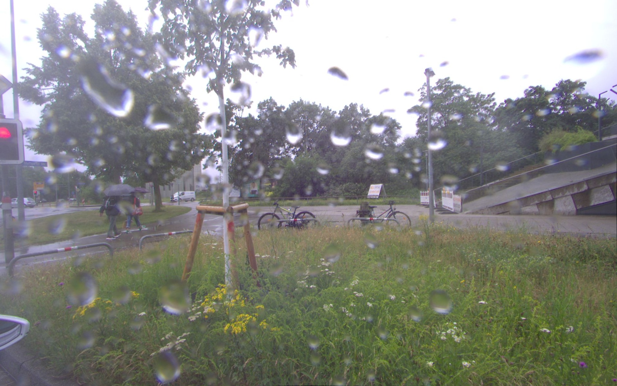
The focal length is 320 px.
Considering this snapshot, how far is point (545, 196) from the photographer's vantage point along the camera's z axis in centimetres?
1336

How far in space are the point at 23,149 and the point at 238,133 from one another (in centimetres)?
4326

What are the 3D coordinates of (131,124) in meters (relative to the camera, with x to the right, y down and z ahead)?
(-8.83, -3.57, 15.76)

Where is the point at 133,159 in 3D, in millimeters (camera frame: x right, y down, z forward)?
(-10765, -2323, 19386)

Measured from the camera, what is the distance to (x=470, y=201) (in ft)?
62.7

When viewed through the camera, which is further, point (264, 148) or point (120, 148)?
point (264, 148)

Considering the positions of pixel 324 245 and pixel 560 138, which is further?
pixel 560 138

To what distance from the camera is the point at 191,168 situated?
2946 cm

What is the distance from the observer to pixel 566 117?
3641cm

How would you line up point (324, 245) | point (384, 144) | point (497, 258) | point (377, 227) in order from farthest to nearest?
1. point (384, 144)
2. point (377, 227)
3. point (324, 245)
4. point (497, 258)

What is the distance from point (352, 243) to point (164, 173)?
27.6 meters

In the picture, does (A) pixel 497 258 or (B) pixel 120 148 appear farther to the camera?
(B) pixel 120 148

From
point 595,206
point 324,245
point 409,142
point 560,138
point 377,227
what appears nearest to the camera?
point 324,245

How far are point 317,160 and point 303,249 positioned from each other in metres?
39.5

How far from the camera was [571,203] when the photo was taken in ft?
42.3

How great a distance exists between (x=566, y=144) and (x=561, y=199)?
5477mm

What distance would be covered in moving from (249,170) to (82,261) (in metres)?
43.8

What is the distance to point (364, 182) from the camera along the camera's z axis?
4428 centimetres

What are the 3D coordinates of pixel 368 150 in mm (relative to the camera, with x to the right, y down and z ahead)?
(8001, -6338, 42700)

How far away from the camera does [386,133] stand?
46.3 m

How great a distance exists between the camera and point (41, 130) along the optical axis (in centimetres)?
1697

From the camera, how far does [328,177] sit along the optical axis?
1737 inches

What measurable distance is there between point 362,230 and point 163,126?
13446mm
